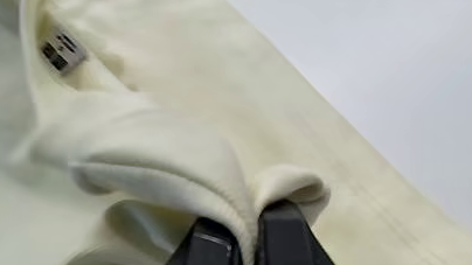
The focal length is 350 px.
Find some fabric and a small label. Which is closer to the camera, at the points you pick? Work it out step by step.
Fabric: pixel (161, 159), depth ≈ 7.7 cm
Small label: pixel (59, 51), depth ≈ 18.4 cm
Compare the depths: 7.7 < 18.4
Closer to the camera: fabric
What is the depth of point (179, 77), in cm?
17.9
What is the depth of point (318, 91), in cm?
17.0
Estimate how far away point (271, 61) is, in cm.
18.1
